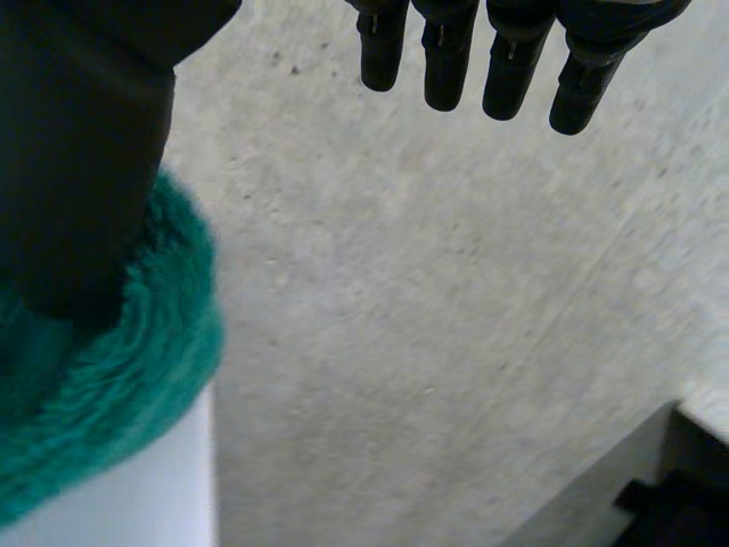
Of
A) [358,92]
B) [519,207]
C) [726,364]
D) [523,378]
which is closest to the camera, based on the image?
[358,92]

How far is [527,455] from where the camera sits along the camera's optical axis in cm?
84.9

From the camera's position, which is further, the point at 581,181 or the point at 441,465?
the point at 441,465

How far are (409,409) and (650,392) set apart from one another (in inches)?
21.02

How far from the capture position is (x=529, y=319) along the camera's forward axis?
2.331 feet

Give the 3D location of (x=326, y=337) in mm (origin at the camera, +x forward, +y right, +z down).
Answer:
(612, -47, 93)

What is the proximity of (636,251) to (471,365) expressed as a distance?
32.7 cm

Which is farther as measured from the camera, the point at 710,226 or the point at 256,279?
the point at 710,226

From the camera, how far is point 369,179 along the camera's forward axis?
543mm

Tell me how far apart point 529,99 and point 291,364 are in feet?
1.52

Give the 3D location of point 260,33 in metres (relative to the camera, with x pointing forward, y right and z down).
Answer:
(0.448, -0.101, -0.237)

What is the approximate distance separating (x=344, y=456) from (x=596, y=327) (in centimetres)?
47.5

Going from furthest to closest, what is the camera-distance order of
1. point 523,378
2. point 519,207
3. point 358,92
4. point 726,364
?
point 726,364 > point 523,378 > point 519,207 > point 358,92

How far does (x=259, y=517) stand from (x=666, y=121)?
860 millimetres

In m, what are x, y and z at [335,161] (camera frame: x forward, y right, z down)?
(0.522, -0.029, -0.126)

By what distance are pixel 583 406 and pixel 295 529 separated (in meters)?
0.57

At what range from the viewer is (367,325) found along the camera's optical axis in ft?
2.05

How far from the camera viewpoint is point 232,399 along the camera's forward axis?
23.85 inches

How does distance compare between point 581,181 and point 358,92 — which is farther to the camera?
point 581,181

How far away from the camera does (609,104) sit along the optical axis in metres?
0.60

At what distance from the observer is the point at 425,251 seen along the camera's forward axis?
0.60m

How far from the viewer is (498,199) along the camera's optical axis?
608 millimetres

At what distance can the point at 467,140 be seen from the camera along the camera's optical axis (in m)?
0.56
